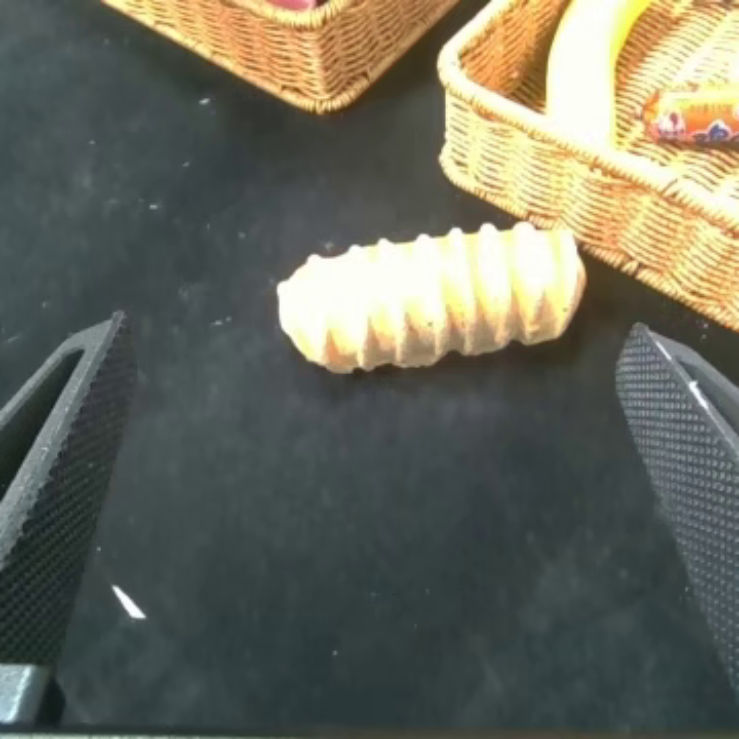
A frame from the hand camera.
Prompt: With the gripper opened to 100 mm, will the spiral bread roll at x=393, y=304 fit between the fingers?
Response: yes

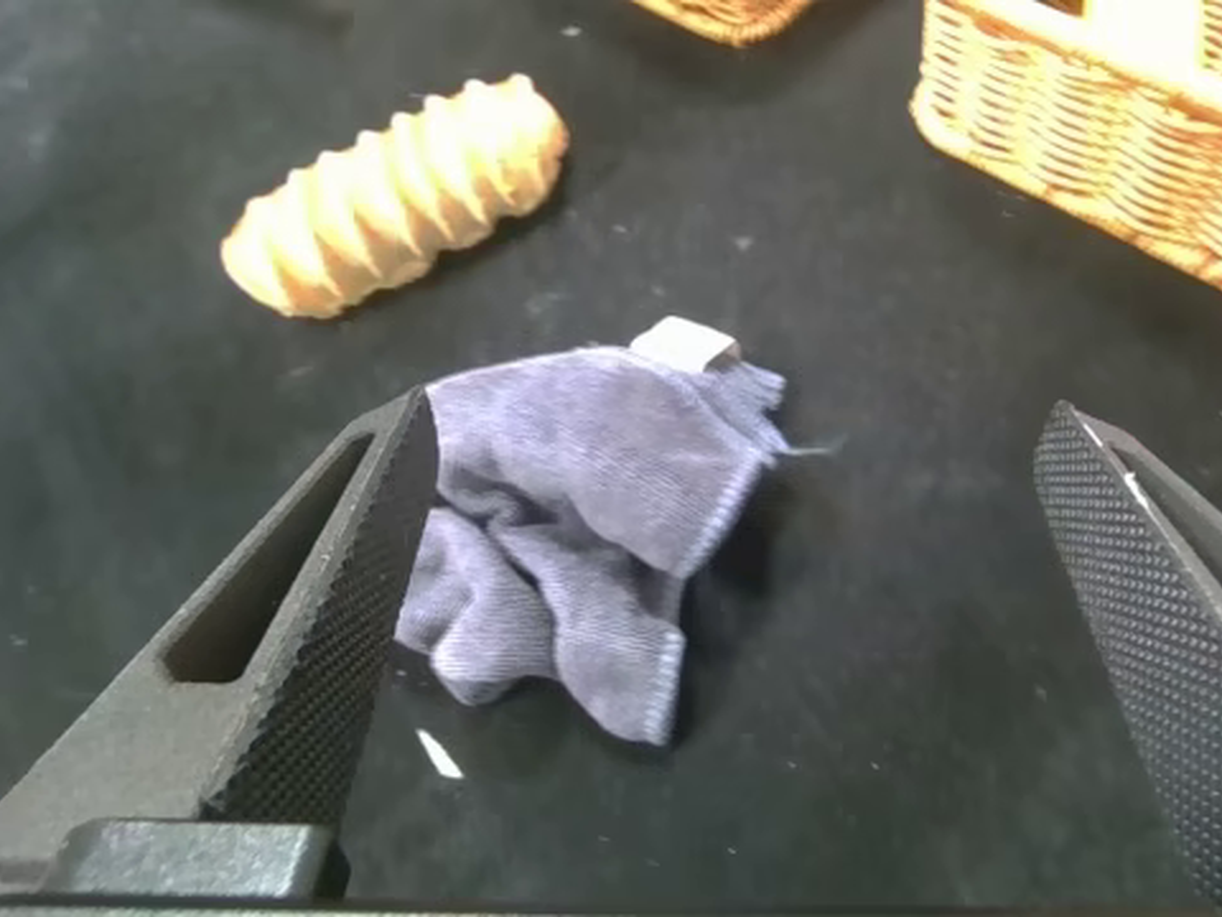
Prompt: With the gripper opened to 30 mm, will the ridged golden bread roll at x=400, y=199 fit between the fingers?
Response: no

